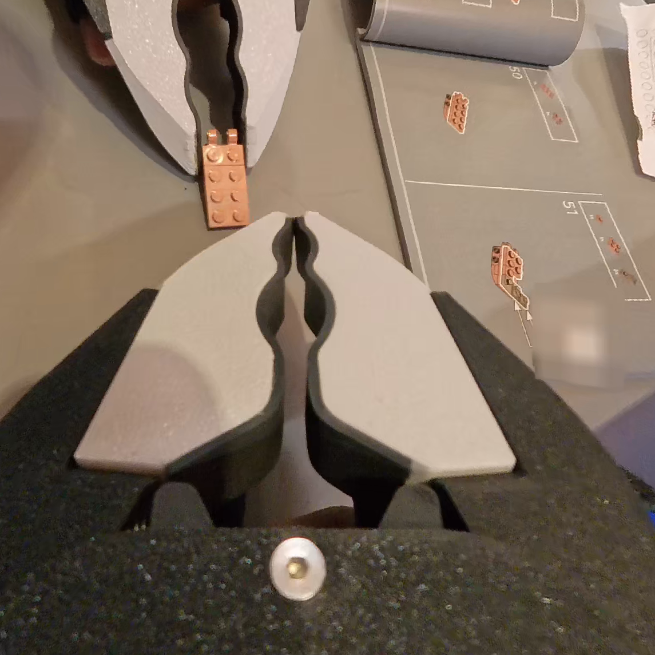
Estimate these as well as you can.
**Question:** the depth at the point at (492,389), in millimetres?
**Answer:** 80 millimetres.

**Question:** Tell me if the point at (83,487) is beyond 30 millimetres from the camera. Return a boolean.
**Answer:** True

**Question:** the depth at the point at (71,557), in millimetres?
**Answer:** 53 millimetres.

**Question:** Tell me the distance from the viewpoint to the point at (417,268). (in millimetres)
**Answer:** 196 millimetres.

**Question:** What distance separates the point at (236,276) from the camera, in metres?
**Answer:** 0.098 metres.

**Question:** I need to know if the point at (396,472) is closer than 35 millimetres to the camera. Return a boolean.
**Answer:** False

